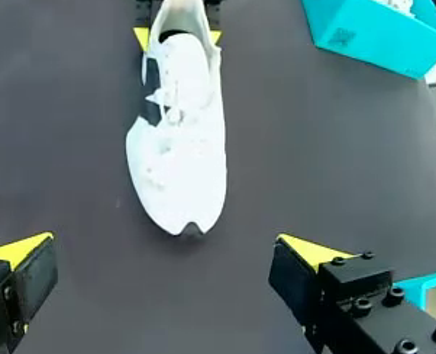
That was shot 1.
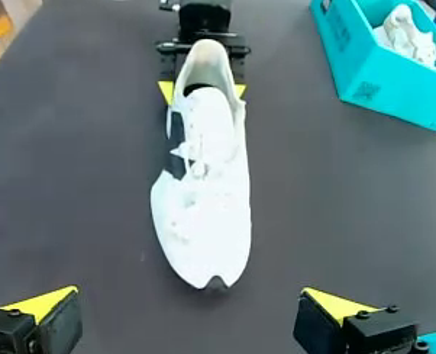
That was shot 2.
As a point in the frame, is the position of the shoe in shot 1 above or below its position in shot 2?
Above.
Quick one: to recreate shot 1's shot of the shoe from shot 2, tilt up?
No.
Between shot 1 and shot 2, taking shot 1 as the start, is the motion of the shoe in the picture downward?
Yes.
